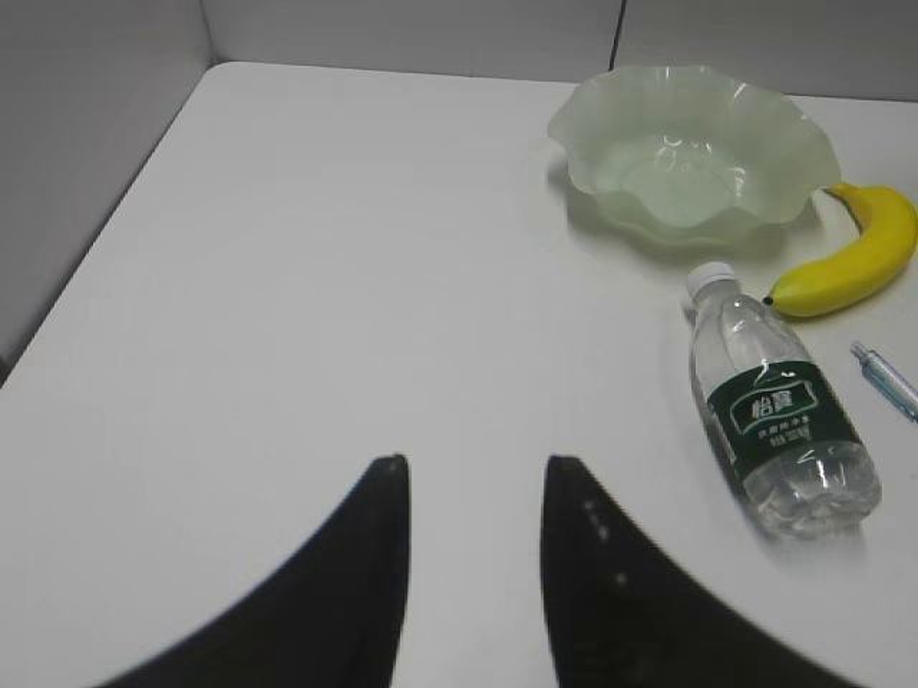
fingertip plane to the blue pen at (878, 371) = 314mm
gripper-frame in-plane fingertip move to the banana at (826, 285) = right by 239mm, down by 74mm
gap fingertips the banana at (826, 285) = 431mm
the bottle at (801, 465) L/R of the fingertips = right
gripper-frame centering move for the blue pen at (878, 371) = right by 263mm, down by 120mm
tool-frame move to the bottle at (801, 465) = right by 165mm, down by 119mm, forward by 204mm
